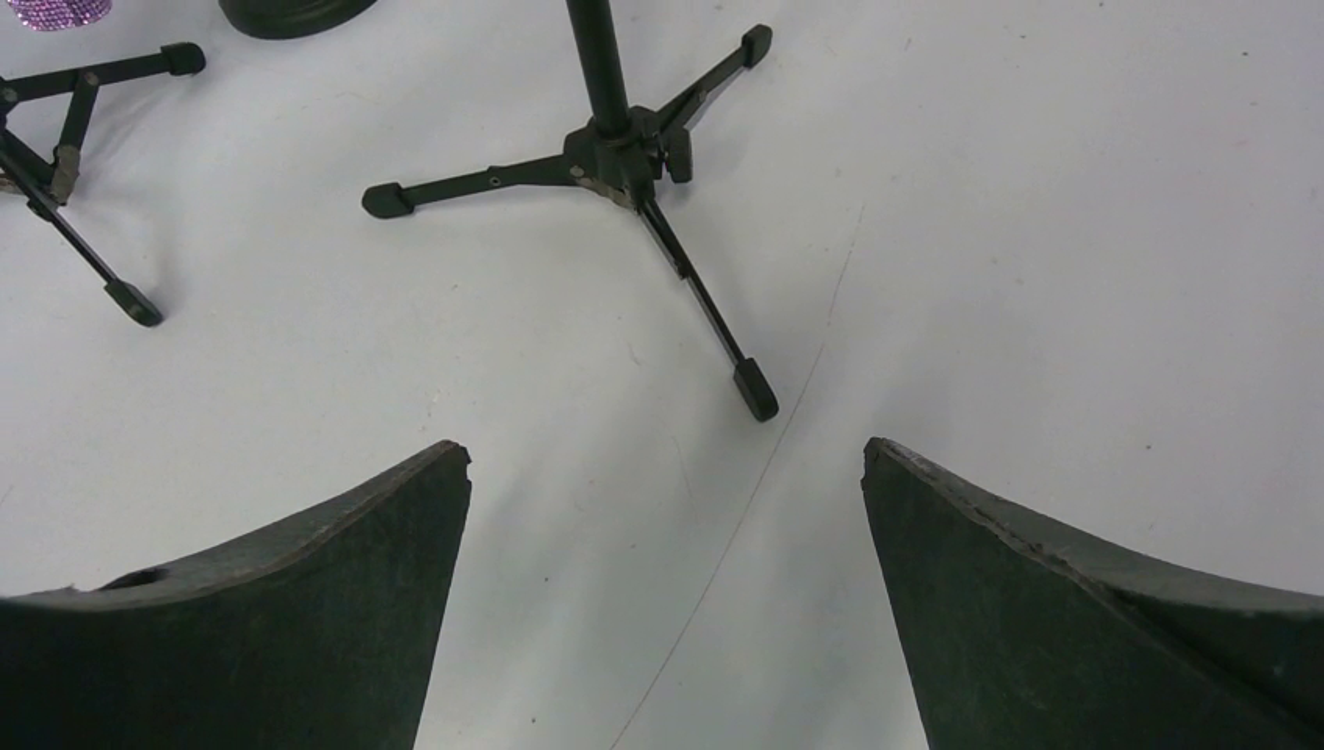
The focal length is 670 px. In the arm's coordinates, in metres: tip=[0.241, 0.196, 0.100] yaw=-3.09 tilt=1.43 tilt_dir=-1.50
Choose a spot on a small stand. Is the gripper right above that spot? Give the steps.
Small stand: pixel (39, 178)
Where the gripper would land: (701, 565)
Offset right in the image ≈ -0.316 m
Offset up in the image ≈ 0.190 m
Image right, in the arm's axes = (cos(yaw), sin(yaw)) = (cos(-3.09), sin(-3.09)) = (-0.999, -0.052)
Image up, in the arm's axes = (-sin(yaw), cos(yaw)) = (0.052, -0.999)
Move = offset right × image right + offset up × image up = -0.316 × (-0.999, -0.052) + 0.190 × (0.052, -0.999) = (0.326, -0.173) m
Target = tip + move = (0.241, 0.196) + (0.326, -0.173) = (0.567, 0.023) m
Length of the move = √(0.326² + (-0.173)²) = 0.369 m
Lined up (within 0.02 m)? 0.369 ≥ 0.02, so no
